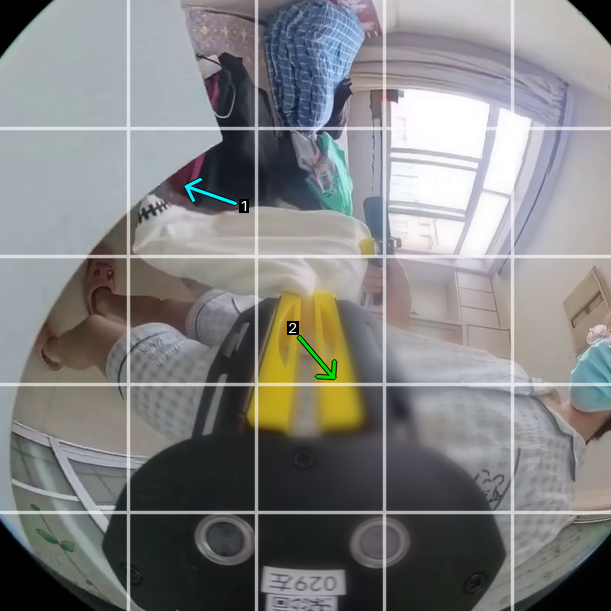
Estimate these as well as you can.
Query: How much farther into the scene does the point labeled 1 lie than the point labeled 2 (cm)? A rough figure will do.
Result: 49 centimetres
